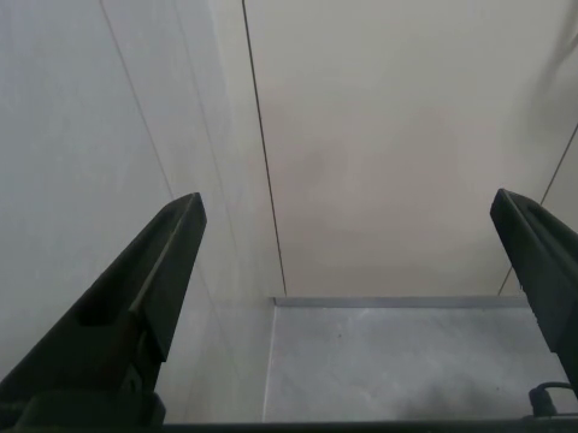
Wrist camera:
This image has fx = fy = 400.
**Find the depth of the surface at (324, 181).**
approximately 54.9 cm

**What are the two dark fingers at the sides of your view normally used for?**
Gripping and holding objects.

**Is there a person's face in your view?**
No, there is no face in view.

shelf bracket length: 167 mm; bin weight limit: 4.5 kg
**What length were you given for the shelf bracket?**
The shelf bracket's length is given as 167 mm.

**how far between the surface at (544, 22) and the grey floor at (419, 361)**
approximately 60.6 cm

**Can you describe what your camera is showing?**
Two dark gripper fingers reach in from the left and right in front of pale, flat panels with thin dark seams and a plain grey surface below.

